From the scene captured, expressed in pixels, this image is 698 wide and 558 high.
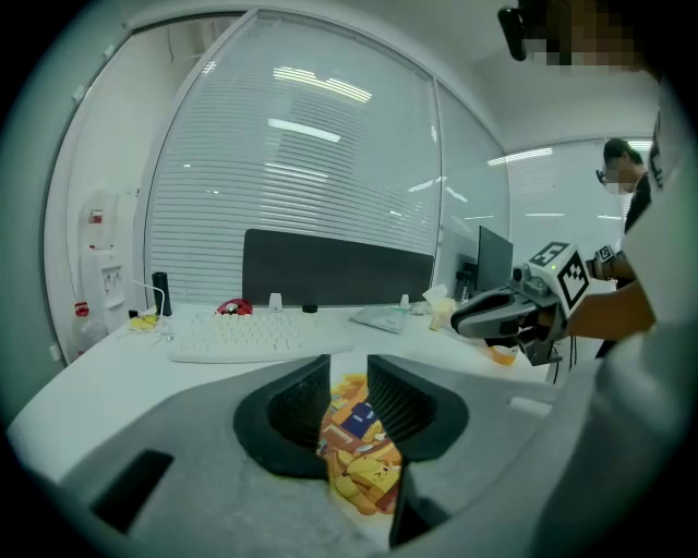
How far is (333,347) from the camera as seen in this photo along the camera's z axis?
0.325 metres

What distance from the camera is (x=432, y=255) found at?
0.810m

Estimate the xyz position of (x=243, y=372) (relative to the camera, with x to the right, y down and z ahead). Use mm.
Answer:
(-177, 163, 227)

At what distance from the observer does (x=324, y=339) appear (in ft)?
1.100

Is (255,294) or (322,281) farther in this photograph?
(322,281)

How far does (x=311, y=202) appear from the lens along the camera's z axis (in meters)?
0.535

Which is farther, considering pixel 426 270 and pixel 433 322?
pixel 426 270

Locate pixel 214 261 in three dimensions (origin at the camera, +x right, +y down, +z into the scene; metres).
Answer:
(-0.427, -0.047, 0.439)

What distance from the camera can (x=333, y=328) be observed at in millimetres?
382

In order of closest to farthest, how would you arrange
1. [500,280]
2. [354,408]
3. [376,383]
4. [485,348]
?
1. [376,383]
2. [354,408]
3. [485,348]
4. [500,280]

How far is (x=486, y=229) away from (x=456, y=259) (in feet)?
0.857

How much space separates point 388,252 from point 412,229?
20.4 cm

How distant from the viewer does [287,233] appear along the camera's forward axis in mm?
488

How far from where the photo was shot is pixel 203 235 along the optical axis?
0.412m

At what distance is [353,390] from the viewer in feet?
0.759

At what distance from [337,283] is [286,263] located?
19.2cm

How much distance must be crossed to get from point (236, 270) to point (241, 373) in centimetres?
35.5

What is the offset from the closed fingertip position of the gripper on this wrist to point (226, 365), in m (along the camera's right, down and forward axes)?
(-0.222, 0.104, 0.118)

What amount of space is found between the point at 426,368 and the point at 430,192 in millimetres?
911

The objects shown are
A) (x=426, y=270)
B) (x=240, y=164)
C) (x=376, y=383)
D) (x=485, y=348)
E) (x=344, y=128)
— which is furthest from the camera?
(x=426, y=270)

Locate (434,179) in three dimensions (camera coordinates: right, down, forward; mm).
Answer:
(460, -519, 750)

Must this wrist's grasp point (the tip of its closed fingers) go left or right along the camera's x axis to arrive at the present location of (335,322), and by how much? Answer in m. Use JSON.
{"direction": "left", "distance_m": 0.042}

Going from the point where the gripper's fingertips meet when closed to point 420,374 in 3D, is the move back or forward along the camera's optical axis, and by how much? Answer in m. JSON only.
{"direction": "back", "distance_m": 0.039}

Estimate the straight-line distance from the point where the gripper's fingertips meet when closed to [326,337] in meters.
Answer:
0.255

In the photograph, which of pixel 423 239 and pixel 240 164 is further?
pixel 423 239

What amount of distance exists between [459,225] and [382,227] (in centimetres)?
60.5

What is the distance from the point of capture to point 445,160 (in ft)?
2.524
